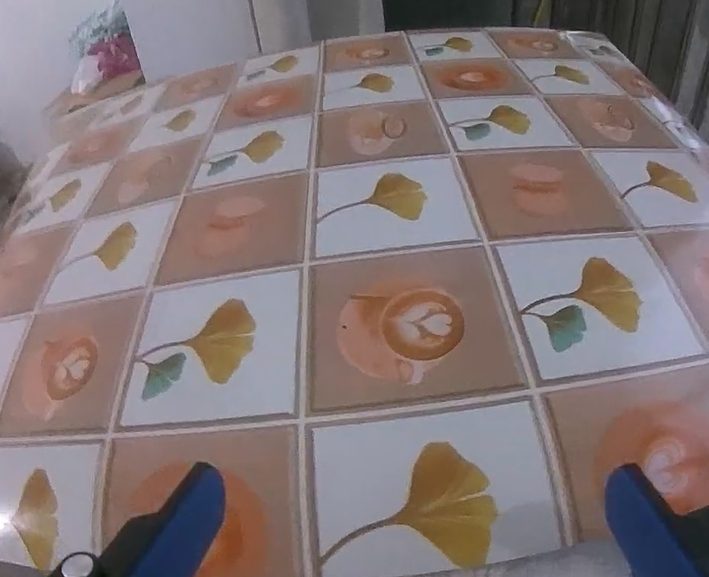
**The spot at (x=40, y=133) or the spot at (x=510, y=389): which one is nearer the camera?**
the spot at (x=510, y=389)

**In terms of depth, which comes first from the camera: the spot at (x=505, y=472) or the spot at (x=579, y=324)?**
the spot at (x=505, y=472)

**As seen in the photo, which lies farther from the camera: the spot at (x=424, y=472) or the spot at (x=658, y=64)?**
the spot at (x=658, y=64)

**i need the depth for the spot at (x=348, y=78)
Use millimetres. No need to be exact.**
roughly 443 mm

